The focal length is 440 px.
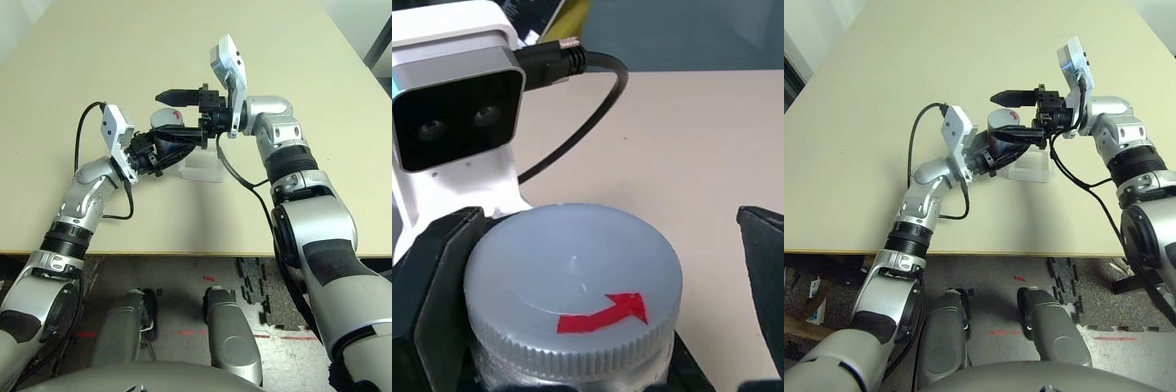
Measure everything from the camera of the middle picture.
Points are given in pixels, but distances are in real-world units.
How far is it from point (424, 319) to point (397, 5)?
1.163 metres

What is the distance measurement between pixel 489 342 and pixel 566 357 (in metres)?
0.017

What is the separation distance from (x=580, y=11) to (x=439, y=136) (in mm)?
529

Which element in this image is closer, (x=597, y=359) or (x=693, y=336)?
(x=597, y=359)

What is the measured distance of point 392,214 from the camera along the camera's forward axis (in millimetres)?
235

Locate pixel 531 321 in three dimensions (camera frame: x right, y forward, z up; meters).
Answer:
(-0.012, 0.091, -0.026)

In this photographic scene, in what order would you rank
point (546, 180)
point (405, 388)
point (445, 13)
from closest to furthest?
point (405, 388) → point (445, 13) → point (546, 180)

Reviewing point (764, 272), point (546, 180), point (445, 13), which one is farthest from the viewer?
point (546, 180)

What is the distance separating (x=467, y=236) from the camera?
0.108 m

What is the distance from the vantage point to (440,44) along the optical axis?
14.6 cm

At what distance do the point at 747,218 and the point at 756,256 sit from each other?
0.036 ft

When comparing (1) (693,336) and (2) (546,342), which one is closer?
(2) (546,342)

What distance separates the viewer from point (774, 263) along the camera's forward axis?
10.4cm

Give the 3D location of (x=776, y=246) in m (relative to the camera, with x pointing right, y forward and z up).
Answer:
(0.044, 0.103, -0.012)

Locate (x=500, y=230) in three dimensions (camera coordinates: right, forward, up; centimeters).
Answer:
(-2.3, 11.2, -0.9)

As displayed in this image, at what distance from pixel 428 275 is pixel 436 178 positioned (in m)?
0.099

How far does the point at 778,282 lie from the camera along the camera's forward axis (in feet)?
0.332

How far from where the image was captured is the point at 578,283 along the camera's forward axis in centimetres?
10.1

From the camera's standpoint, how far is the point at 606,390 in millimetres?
93

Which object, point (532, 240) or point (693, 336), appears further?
point (693, 336)

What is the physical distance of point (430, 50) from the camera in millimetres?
143

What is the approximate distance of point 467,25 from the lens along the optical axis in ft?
0.492

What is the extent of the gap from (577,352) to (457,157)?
3.71 inches
